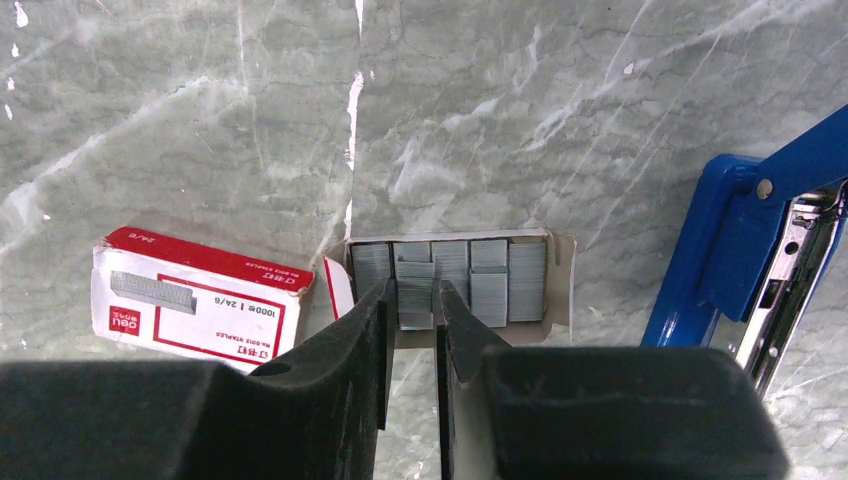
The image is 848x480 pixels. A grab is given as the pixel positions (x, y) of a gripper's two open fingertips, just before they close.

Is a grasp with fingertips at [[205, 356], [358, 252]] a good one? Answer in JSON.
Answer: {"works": false, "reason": "slips"}

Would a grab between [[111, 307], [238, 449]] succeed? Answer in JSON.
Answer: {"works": false, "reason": "finger_hits_object"}

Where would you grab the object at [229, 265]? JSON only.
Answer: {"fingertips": [[207, 362], [223, 223]]}

